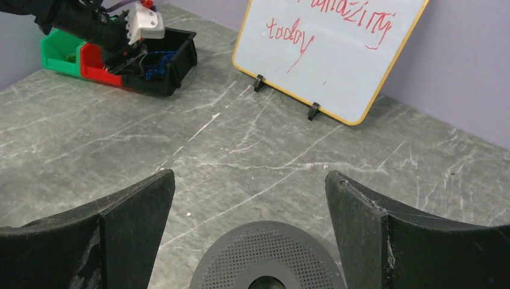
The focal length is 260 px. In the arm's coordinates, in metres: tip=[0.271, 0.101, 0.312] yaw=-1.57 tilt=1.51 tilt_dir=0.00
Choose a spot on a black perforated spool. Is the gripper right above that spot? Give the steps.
Black perforated spool: at (266, 248)
Going straight down, the gripper lands at: (260, 267)
Error right in the picture ≈ 0.009 m
Error up in the picture ≈ 0.024 m
Picture right, in the arm's axes = (cos(yaw), sin(yaw)) = (cos(-1.57), sin(-1.57)) = (0.001, -1.000)
Picture up, in the arm's axes = (-sin(yaw), cos(yaw)) = (1.000, 0.001)
Move = error right × picture right + error up × picture up = 0.009 × (0.001, -1.000) + 0.024 × (1.000, 0.001) = (0.024, -0.009) m
Goal = tip + move = (0.271, 0.101) + (0.024, -0.009) = (0.295, 0.092) m
Length of the move = √(0.024² + (-0.009)²) = 0.026 m
Lined up (within 0.02 m)? 0.026 ≥ 0.02, so no
